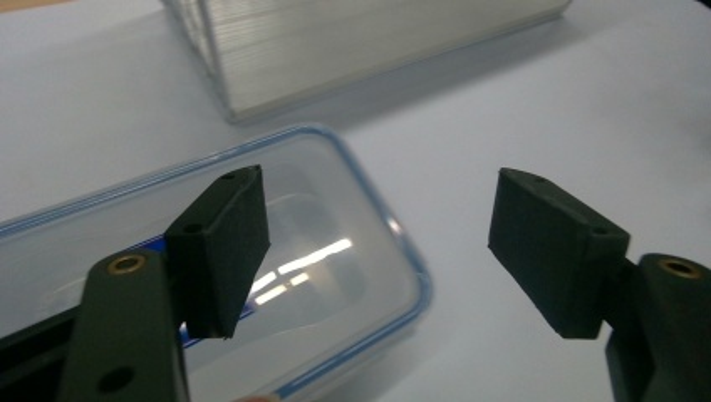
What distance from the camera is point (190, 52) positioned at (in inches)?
12.56

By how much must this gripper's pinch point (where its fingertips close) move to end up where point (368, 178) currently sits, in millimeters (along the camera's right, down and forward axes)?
(4, -12, 162)

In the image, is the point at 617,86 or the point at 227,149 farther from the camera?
the point at 617,86

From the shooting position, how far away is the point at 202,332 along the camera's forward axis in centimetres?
7.8

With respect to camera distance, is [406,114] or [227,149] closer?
[227,149]

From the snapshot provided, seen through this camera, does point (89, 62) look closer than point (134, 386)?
No

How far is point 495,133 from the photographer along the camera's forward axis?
1.037 ft

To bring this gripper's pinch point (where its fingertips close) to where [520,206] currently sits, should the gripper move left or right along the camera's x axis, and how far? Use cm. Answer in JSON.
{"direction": "right", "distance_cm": 3.9}

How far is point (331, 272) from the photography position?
235 millimetres

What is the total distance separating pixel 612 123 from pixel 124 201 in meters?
0.42

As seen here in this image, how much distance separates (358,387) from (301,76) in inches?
9.11

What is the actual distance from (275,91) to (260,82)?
0.01 m

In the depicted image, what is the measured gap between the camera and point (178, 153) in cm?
26.8

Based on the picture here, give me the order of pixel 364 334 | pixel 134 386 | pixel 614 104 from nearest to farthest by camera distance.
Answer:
1. pixel 134 386
2. pixel 364 334
3. pixel 614 104

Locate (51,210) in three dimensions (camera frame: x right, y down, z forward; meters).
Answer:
(-0.195, 0.006, 0.231)

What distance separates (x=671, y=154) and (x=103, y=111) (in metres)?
0.49

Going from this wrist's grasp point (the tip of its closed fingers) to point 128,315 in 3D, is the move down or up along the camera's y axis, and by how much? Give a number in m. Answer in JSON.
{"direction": "down", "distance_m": 0.023}

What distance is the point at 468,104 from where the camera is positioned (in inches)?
12.96

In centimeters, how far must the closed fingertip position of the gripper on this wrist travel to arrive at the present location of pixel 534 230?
4.5

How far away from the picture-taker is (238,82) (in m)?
0.28

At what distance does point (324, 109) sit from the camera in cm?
30.4

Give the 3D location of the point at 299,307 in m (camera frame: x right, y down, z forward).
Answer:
(-0.034, 0.064, 0.220)

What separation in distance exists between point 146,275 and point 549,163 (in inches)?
12.55

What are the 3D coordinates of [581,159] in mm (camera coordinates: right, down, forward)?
(196, -36, 315)

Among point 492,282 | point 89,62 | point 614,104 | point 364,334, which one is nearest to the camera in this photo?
point 364,334

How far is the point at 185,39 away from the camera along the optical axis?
12.81 inches

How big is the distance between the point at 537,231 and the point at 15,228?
11.25 inches
